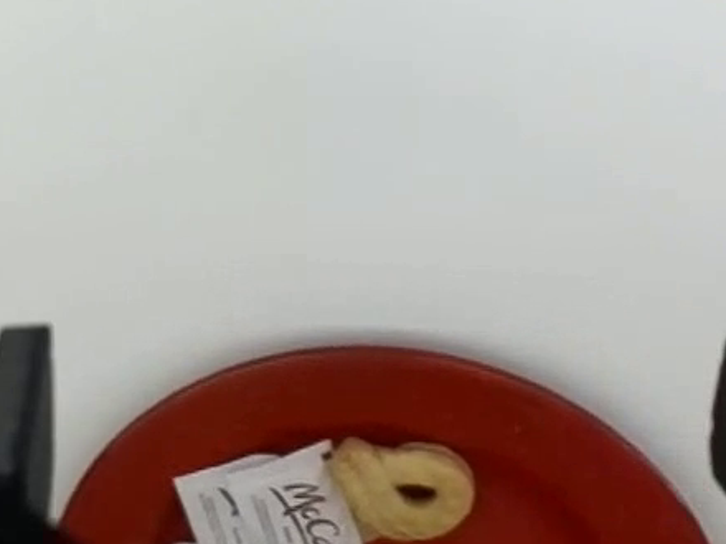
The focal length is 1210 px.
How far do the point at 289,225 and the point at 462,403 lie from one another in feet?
0.302

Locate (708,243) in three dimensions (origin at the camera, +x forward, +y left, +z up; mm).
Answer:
(449, -117, 10)

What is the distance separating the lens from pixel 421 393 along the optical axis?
46.3cm

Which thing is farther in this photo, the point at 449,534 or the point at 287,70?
the point at 449,534

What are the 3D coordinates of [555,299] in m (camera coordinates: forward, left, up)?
(0.457, -0.067, -0.010)

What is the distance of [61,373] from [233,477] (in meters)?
0.080

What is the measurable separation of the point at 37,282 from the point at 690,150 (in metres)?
0.243

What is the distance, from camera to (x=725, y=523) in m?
0.482

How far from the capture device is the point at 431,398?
0.463 meters

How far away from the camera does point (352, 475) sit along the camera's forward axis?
47.2cm

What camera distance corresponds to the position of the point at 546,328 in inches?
18.16

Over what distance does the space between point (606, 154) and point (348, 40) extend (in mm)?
97

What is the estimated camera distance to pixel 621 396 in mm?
468

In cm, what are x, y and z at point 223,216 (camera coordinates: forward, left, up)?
(45.2, 5.3, 2.1)

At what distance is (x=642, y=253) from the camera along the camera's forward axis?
0.451 metres

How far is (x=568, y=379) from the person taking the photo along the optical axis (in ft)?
1.533

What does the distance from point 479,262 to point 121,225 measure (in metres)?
0.134

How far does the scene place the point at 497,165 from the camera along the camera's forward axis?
442mm

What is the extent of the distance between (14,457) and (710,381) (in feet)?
1.245
